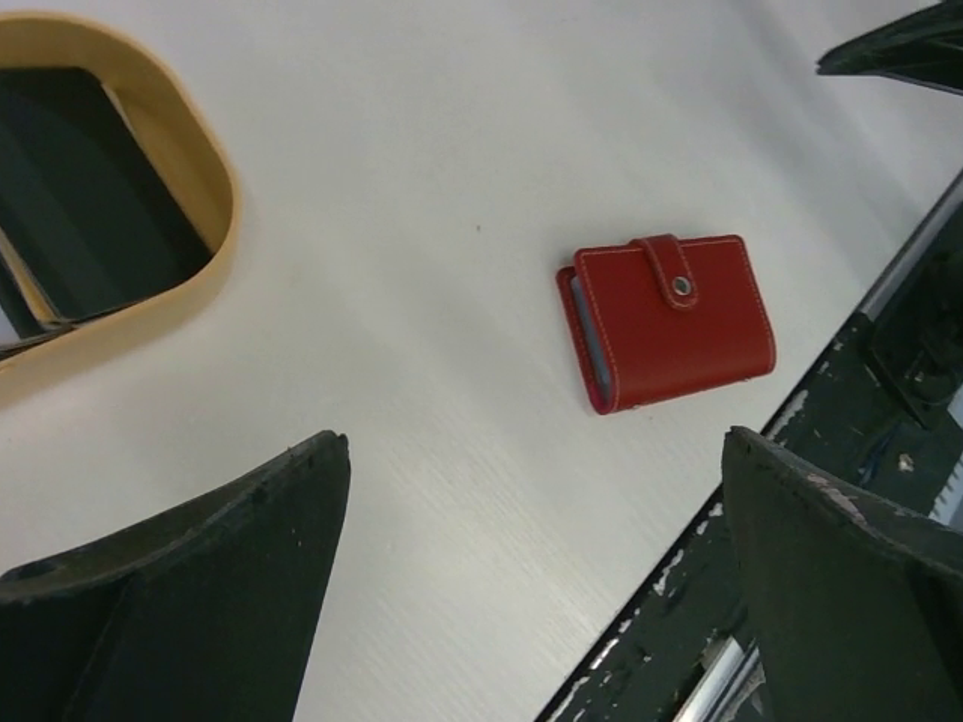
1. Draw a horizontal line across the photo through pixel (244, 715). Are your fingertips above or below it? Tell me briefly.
In the photo, the fingertips are above pixel (244, 715).
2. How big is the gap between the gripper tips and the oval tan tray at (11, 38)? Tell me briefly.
21.1 cm.
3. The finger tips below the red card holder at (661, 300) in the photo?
Yes.
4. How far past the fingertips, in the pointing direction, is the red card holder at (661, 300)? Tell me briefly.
About 14.0 cm, forward only.
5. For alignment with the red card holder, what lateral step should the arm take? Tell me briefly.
About 6.0 cm right, I think.
